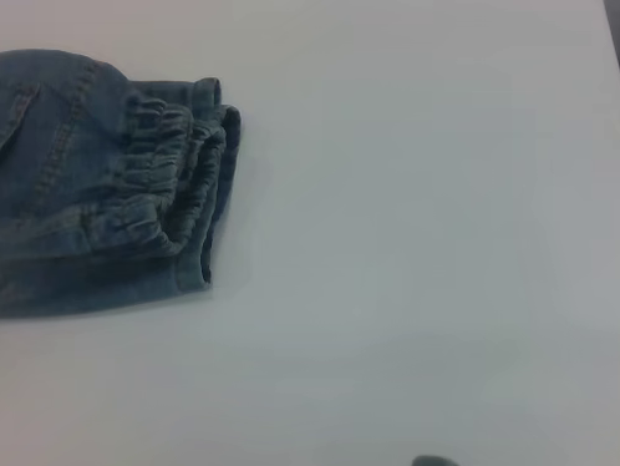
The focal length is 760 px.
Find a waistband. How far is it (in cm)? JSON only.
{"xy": [178, 175], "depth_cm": 50.3}
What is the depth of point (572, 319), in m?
0.470
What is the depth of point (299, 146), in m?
0.566
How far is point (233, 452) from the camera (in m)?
0.433
